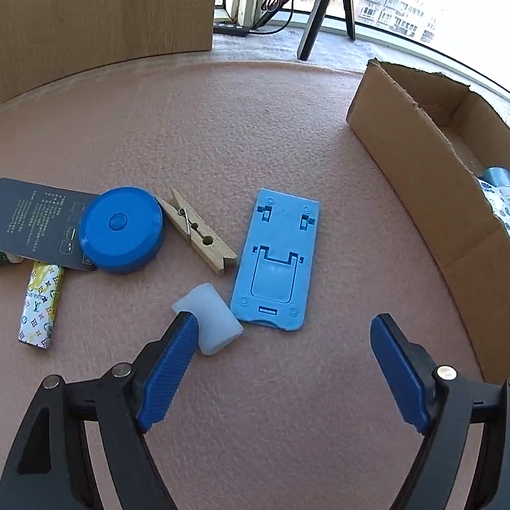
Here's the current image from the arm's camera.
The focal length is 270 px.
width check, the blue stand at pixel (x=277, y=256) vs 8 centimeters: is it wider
nope
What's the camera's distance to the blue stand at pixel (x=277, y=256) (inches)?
5.6
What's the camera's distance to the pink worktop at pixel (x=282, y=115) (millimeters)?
210
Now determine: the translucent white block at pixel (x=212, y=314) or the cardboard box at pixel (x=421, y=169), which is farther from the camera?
cardboard box
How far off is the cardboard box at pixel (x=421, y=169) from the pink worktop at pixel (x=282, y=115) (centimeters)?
12.2
